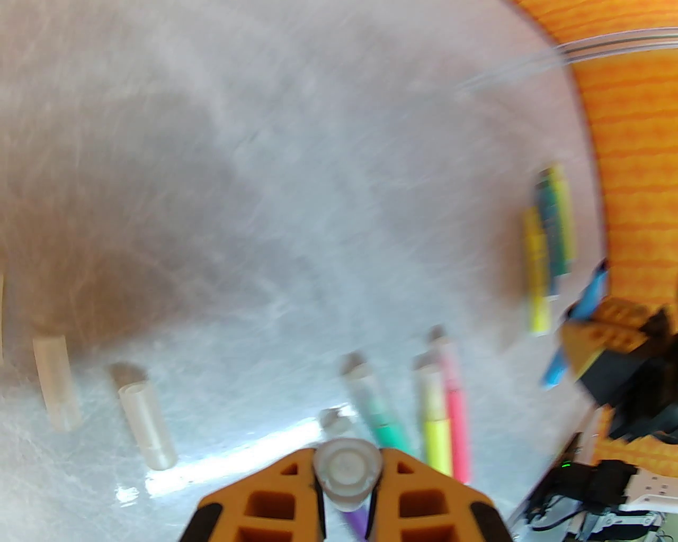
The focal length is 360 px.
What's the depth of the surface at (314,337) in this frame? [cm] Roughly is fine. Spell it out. Seventeen centimetres
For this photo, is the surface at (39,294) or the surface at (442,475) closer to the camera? The surface at (442,475)
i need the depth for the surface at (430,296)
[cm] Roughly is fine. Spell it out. Twenty-two centimetres
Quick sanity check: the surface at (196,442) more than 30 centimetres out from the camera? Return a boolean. False
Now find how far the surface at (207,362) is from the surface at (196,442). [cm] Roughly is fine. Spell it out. Four centimetres
